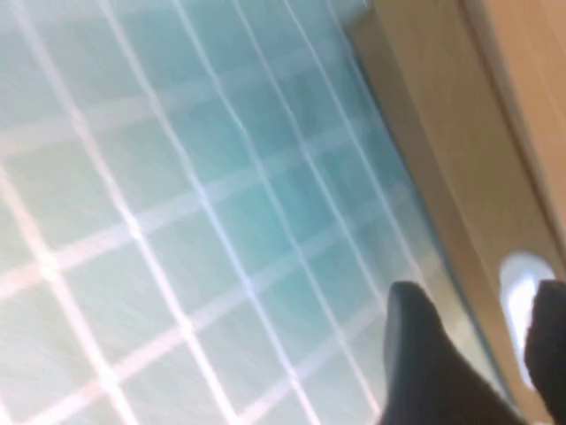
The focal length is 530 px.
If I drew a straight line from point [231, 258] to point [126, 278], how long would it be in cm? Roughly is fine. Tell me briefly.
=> Approximately 5 centimeters.
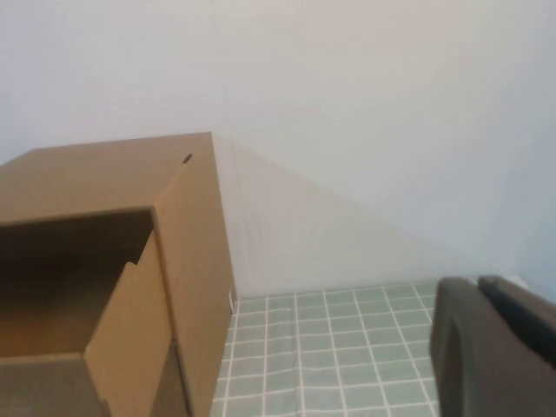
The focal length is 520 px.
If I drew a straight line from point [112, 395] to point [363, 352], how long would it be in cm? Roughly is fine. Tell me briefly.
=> Approximately 43 centimeters.
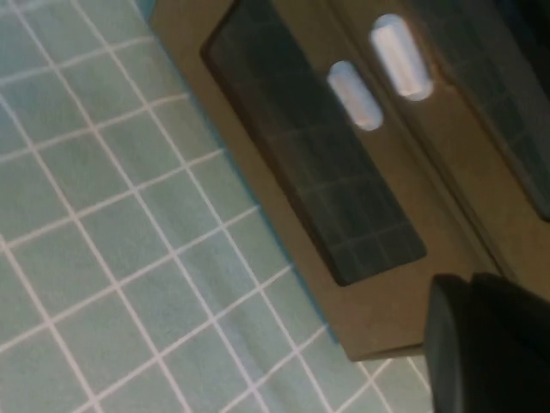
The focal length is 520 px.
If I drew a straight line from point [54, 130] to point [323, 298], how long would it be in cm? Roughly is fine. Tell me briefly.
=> Approximately 20 centimeters.
